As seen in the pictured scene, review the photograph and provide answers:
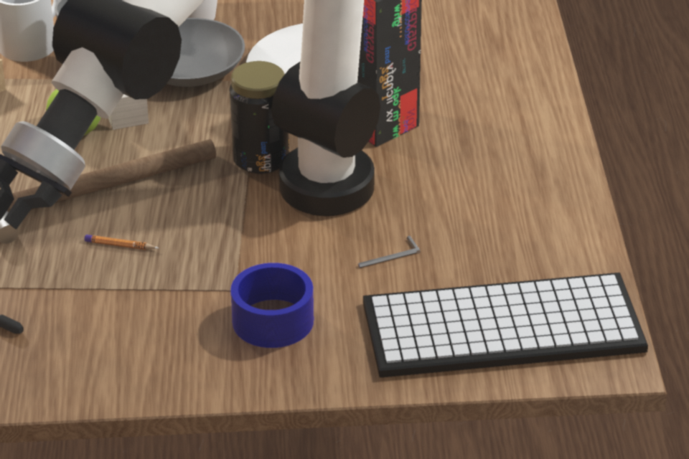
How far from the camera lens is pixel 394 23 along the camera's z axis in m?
2.478

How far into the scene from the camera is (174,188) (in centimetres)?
250.1

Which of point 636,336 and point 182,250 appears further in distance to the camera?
point 182,250

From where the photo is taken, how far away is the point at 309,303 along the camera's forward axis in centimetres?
226.4

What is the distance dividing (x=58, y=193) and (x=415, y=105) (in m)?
0.689

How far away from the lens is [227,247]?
2.409 metres

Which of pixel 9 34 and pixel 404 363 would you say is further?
pixel 9 34

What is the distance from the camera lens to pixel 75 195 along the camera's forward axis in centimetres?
247.6

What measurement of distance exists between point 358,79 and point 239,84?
0.168 meters

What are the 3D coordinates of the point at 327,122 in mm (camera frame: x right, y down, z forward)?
(-20, -125, 2375)

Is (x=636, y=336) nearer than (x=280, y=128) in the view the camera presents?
Yes

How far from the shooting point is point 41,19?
8.879ft

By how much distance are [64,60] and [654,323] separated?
5.893ft

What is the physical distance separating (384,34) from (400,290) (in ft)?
1.102

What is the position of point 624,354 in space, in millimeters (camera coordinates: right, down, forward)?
(311, 139, 2255)

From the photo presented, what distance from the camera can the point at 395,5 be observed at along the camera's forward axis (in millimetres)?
2464

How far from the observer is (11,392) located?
221.1 cm
